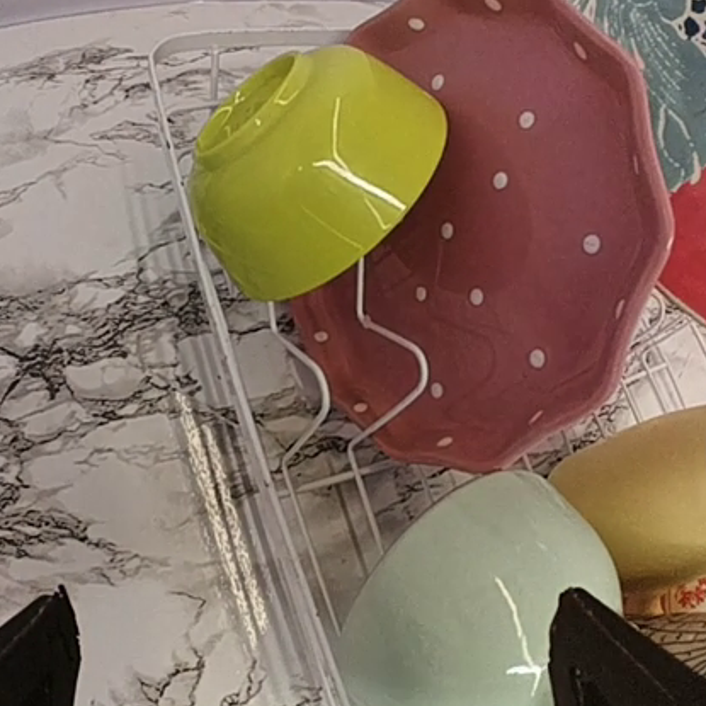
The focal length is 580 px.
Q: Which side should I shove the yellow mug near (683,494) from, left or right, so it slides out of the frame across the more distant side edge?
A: Right
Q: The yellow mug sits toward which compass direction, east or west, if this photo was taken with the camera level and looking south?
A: West
